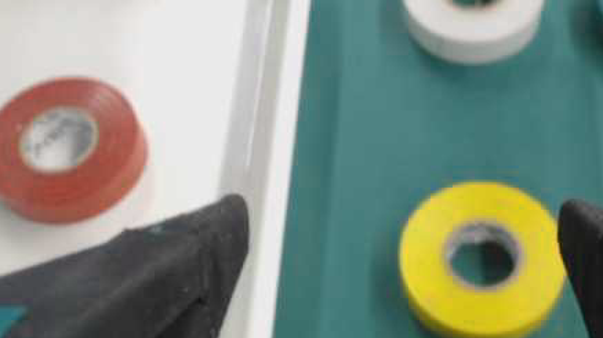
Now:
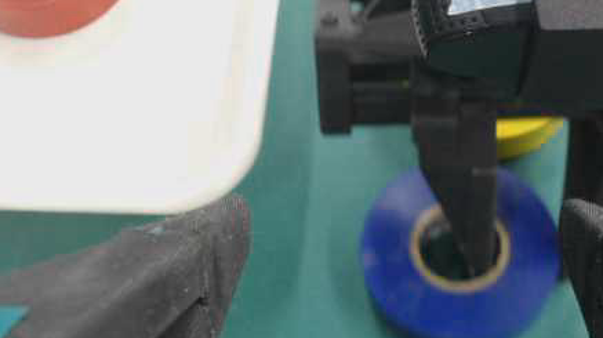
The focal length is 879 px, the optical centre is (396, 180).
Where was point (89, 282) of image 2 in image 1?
on the gripper
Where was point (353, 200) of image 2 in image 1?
out of view
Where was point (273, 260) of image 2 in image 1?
out of view
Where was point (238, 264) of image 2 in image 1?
on the gripper
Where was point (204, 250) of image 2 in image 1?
on the gripper
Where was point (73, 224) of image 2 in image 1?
out of view
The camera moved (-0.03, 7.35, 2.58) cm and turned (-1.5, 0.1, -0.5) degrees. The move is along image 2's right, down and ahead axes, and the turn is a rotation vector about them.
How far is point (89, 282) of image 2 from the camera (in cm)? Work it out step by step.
Same point in image 1: it moves with the camera, so can't triangulate
Depth ≈ 10.9 cm
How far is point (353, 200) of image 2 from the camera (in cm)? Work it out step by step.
Same point in image 1: out of view, so can't triangulate
Depth ≈ 36.2 cm
